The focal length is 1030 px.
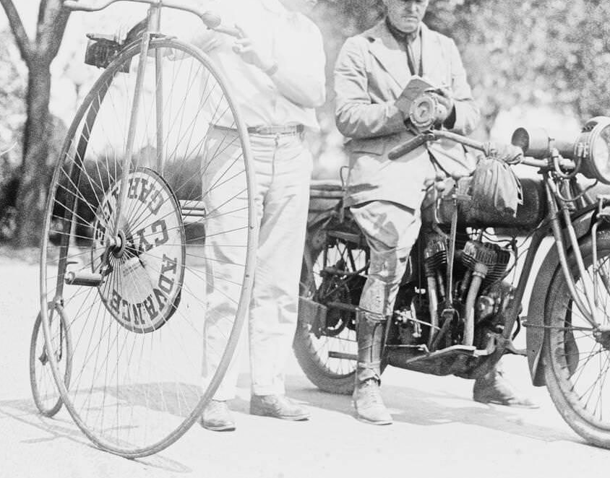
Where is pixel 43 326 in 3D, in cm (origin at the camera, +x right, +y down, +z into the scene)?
(-116, 39, 461)

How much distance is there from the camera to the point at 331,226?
552cm

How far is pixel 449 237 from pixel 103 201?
63.7 inches

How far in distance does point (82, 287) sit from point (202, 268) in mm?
1118

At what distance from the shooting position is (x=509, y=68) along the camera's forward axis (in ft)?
85.8

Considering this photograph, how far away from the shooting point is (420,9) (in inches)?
196

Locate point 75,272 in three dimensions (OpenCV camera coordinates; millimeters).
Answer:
(-968, 141, 4382)

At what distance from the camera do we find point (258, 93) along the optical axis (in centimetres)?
473

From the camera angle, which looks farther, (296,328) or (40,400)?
(296,328)

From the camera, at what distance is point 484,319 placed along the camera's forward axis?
4803 millimetres

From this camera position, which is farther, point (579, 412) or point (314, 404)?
point (314, 404)

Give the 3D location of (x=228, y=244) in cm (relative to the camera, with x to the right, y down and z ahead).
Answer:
(-35, 2, 471)

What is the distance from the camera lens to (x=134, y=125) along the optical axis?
428 cm

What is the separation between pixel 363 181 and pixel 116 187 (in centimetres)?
124

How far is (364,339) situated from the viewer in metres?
5.02

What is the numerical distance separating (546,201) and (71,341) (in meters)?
2.13

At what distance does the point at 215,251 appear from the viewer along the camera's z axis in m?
4.76

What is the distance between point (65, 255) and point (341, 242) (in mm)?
1556

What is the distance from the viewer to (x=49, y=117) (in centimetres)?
1285

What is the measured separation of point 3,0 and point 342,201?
775 cm
